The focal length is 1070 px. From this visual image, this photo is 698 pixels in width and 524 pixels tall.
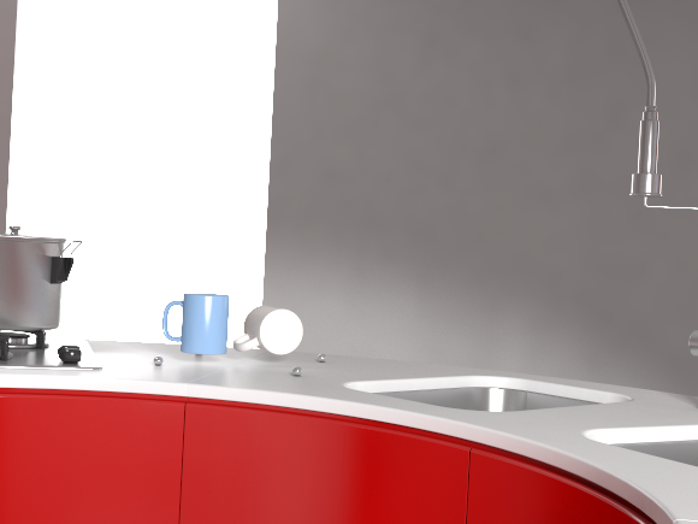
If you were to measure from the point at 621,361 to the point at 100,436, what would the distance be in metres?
3.89

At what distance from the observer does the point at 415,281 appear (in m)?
5.21

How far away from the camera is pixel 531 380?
1882 mm

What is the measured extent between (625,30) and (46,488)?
4.18 metres

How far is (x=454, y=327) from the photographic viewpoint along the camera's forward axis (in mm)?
5189

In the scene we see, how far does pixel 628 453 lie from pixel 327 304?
4102 millimetres

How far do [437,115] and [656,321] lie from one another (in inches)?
55.4

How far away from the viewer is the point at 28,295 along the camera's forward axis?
1.84 metres

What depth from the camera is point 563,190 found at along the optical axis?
16.8 ft

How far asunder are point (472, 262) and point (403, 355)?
0.56 metres

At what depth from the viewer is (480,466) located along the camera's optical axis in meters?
1.31

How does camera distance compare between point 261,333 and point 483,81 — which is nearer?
point 261,333

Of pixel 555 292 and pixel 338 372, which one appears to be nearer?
pixel 338 372

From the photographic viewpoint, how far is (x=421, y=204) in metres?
5.21

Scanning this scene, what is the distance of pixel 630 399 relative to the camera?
5.63 ft

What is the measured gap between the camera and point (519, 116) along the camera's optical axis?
16.9ft

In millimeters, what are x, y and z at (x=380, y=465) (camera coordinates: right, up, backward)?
(42, -272, -1434)

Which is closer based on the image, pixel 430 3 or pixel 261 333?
pixel 261 333

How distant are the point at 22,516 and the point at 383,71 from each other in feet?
13.0

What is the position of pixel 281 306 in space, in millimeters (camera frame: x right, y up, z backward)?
(-340, -222, -5305)

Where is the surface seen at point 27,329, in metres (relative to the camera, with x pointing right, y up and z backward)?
(-0.57, -0.12, -1.84)
